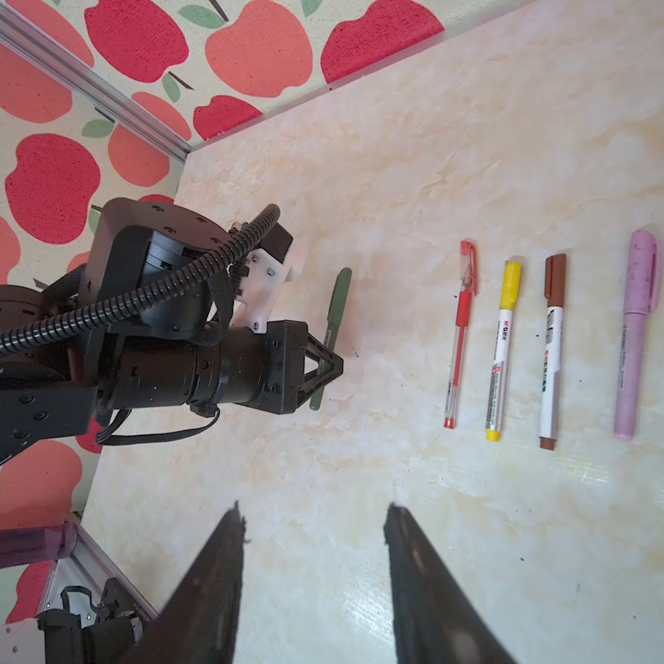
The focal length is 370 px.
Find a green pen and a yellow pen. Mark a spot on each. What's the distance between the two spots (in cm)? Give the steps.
Green pen: at (339, 296), depth ≈ 43.3 cm
Yellow pen: at (513, 268), depth ≈ 31.1 cm
Offset across the image ≈ 13.7 cm
Depth offset = 43.3 − 31.1 = 12.2 cm
Straight-line distance = √(offset across the image² + depth offset²) = √(13.7² + 12.2²) = 18.3 cm
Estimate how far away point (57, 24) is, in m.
0.605
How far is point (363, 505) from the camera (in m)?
0.349
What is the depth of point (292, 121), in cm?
58.9
